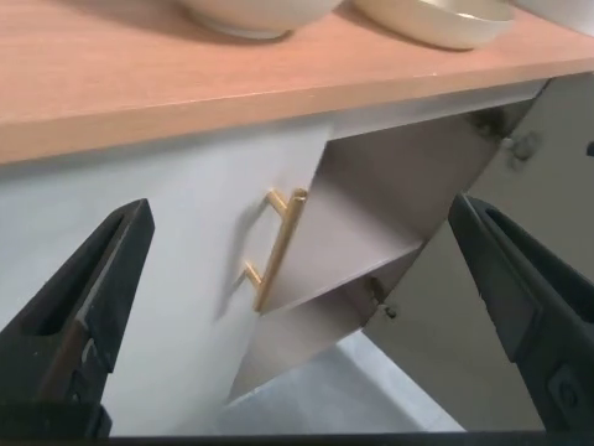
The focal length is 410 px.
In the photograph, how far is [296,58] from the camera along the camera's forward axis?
228 millimetres

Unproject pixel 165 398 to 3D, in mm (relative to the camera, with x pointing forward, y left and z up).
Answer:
(439, 148, -196)

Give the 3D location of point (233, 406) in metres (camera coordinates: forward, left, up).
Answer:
(0.814, 0.132, -0.377)

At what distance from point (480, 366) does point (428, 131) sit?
1.384 feet

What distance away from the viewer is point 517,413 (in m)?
0.720

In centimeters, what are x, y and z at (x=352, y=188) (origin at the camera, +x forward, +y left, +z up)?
(78.7, -10.4, 6.6)

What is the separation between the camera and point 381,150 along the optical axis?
74.2 cm

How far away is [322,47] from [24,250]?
7.89 inches

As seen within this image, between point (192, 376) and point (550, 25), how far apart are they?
593 mm

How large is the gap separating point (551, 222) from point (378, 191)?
0.958 feet

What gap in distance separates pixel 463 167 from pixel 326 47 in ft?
1.450

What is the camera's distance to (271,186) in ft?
0.941

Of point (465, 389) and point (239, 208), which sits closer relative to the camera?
point (239, 208)

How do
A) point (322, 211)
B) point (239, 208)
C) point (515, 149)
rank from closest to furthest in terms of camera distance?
point (239, 208) → point (515, 149) → point (322, 211)

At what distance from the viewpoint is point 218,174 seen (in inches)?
9.34

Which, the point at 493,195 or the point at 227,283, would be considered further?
the point at 493,195

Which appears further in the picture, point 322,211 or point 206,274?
point 322,211

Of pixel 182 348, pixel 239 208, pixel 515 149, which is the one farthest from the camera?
pixel 515 149

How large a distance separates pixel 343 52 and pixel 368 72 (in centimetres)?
2.6

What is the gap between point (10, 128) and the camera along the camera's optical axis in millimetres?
122

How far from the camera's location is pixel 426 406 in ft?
3.159

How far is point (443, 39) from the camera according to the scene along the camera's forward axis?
31.1cm

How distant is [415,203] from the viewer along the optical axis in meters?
0.715
